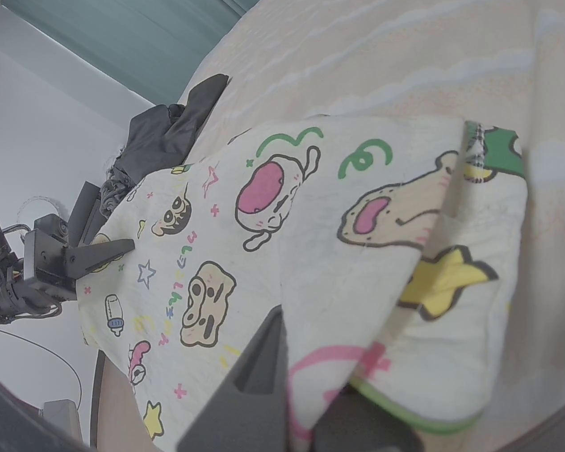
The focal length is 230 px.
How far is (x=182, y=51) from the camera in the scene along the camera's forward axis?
1.53m

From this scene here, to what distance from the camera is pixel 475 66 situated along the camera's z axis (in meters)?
0.08

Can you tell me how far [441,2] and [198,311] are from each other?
11.78 inches

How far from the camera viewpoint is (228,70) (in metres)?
0.49

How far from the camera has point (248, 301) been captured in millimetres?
132

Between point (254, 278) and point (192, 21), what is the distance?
1.99 meters

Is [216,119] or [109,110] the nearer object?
[216,119]

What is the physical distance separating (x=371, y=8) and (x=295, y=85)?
120mm

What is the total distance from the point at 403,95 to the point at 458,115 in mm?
36

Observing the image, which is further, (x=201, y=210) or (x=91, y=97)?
(x=91, y=97)

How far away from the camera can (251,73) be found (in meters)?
0.33

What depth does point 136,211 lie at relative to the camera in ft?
0.77

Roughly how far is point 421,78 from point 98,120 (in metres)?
2.84

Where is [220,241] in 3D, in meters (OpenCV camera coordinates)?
(-0.042, 0.011, 0.155)

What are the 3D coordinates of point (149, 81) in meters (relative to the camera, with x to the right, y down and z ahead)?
(-1.401, -1.423, 1.897)

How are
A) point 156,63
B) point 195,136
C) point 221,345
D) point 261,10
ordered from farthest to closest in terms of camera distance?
point 156,63 > point 261,10 > point 195,136 > point 221,345

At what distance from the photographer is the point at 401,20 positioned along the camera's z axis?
0.13 m

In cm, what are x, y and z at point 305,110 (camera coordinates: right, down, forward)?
(1.9, -9.7, 17.9)

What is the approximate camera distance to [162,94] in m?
2.07

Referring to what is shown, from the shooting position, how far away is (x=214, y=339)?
142 millimetres

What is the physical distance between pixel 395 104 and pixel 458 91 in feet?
0.13

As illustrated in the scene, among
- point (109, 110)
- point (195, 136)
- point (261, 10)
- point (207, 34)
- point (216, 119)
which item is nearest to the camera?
point (216, 119)

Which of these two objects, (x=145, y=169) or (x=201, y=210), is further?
(x=145, y=169)
